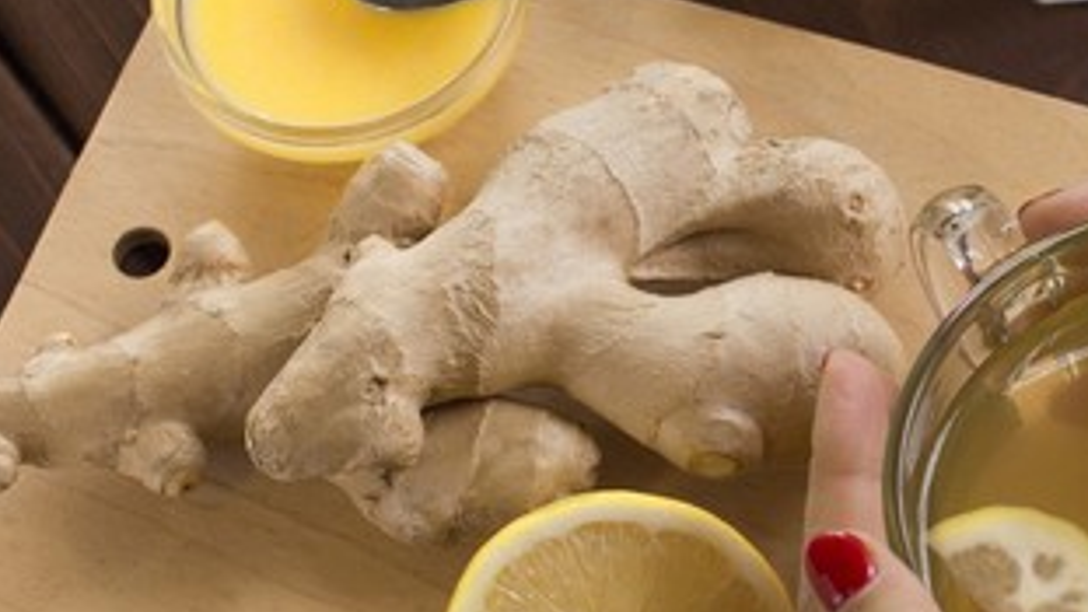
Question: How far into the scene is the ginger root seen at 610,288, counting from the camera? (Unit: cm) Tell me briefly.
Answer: The range from the camera to the ginger root seen at 610,288 is 66.1 cm.

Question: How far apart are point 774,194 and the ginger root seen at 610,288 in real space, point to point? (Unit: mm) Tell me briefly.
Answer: The distance separating point 774,194 and the ginger root seen at 610,288 is roughly 33 mm.

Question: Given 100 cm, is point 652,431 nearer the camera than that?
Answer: Yes

